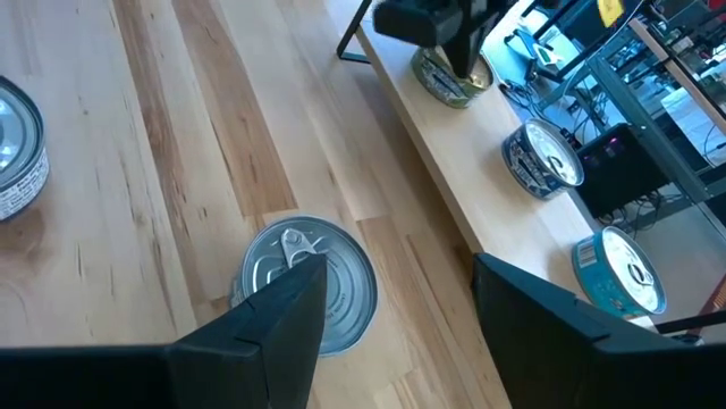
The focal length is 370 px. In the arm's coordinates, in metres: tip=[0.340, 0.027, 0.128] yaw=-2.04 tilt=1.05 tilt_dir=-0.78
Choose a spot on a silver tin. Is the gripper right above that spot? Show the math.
Silver tin: pixel (349, 286)
Going straight down, the gripper lands at: (270, 360)
Offset right in the image ≈ 0.036 m
Offset up in the image ≈ 0.043 m
Image right, in the arm's axes = (cos(yaw), sin(yaw)) = (cos(-2.04), sin(-2.04)) = (-0.452, -0.892)
Image up, in the arm's axes = (-sin(yaw), cos(yaw)) = (0.892, -0.452)
Move = offset right × image right + offset up × image up = 0.036 × (-0.452, -0.892) + 0.043 × (0.892, -0.452) = (0.022, -0.052) m
Target = tip + move = (0.340, 0.027) + (0.022, -0.052) = (0.362, -0.025) m
Length of the move = √(0.022² + (-0.052)²) = 0.056 m
Lined up (within 0.02 m)? 0.056 ≥ 0.02, so no
